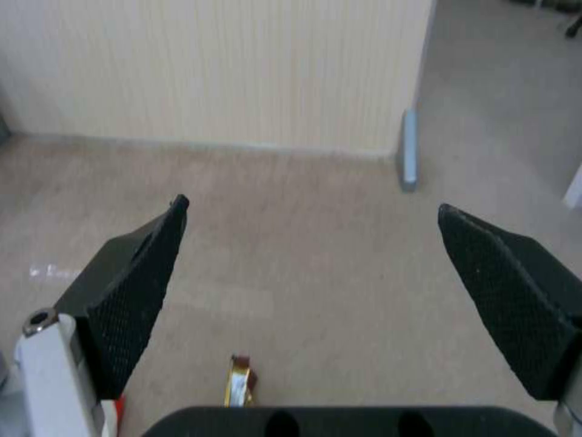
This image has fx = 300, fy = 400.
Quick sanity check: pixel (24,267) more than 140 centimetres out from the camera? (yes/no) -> no
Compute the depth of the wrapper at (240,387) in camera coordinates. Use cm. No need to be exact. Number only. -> 42
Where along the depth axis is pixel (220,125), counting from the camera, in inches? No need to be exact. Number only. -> 35
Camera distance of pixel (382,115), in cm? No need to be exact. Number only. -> 83
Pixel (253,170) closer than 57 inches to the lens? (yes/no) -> yes
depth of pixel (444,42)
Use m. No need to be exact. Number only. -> 1.65
